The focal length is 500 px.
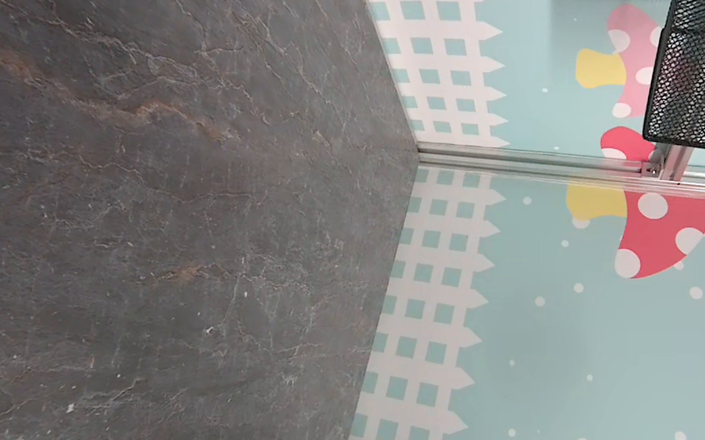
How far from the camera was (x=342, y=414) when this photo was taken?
0.687m

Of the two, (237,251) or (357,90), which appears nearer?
(237,251)

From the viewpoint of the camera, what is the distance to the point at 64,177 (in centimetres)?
30.4

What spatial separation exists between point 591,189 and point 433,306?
0.333 metres

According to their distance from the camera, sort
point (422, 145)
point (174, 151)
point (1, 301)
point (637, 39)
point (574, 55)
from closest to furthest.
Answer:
point (1, 301) < point (174, 151) < point (637, 39) < point (574, 55) < point (422, 145)

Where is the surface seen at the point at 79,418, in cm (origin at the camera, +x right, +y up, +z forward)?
(-15.5, -10.9, 33.0)

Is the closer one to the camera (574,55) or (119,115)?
(119,115)

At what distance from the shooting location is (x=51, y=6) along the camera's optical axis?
287mm

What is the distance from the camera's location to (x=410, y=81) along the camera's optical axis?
0.782 m

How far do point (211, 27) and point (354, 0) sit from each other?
0.810 feet

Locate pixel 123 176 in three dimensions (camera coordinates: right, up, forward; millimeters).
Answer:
(-135, 25, 337)

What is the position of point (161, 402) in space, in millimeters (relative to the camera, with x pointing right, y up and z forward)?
(-130, -121, 387)

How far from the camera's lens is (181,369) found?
0.403 meters

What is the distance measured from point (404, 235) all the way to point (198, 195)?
0.534 meters

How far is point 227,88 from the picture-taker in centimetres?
41.2

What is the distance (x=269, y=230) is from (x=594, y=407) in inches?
20.27

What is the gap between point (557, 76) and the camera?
0.672 meters

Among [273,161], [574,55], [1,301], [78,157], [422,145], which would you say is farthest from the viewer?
[422,145]

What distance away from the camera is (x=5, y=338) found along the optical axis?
287 mm

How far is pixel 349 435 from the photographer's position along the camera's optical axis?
2.517 feet

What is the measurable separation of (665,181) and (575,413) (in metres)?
0.386

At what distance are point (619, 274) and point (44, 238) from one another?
725mm
